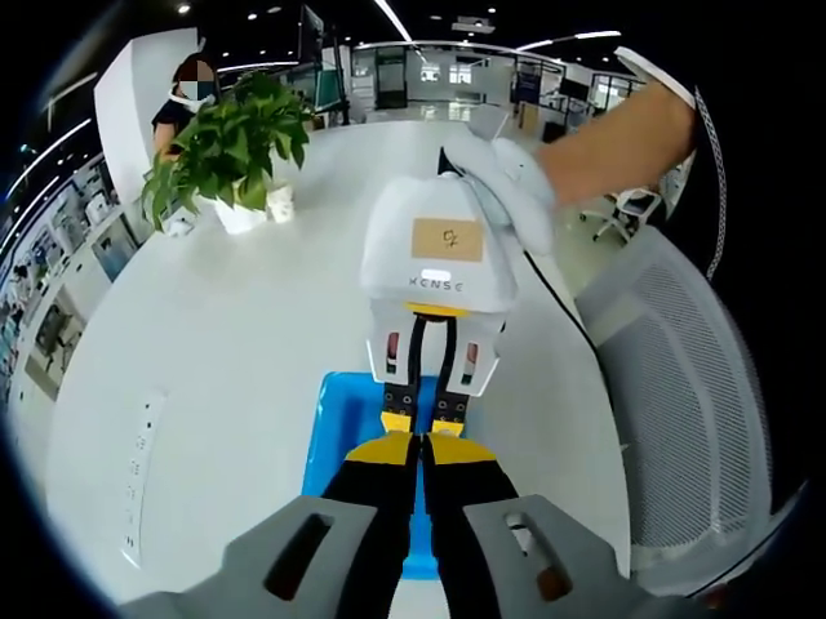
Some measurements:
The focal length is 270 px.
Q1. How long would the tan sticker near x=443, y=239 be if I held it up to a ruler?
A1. Approx. 0.025 m.

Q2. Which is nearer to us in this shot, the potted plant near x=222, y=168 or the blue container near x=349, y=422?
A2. The blue container.

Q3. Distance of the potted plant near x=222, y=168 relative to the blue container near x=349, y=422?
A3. Approx. 0.475 m.

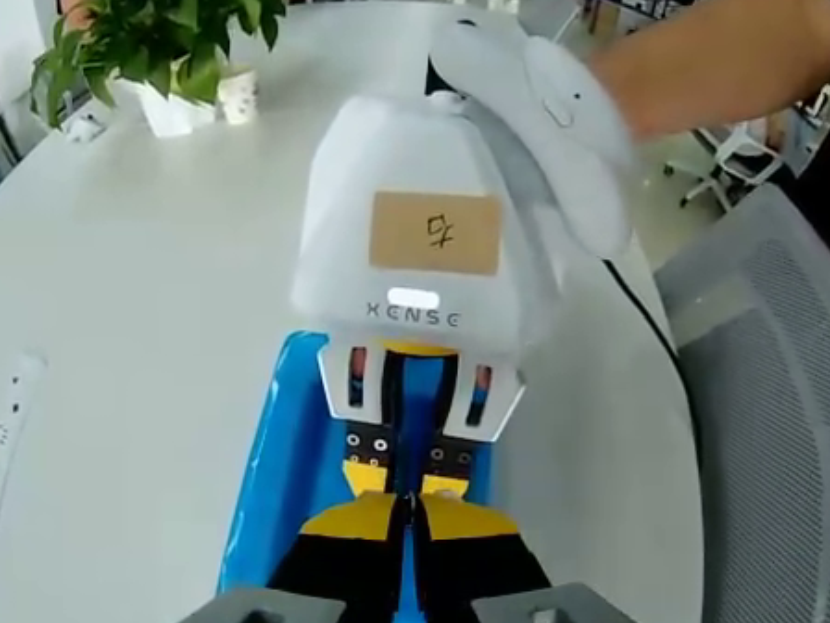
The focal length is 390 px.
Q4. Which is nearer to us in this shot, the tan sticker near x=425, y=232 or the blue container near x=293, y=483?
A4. The tan sticker.

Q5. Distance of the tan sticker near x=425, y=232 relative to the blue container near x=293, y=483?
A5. Approx. 0.196 m.

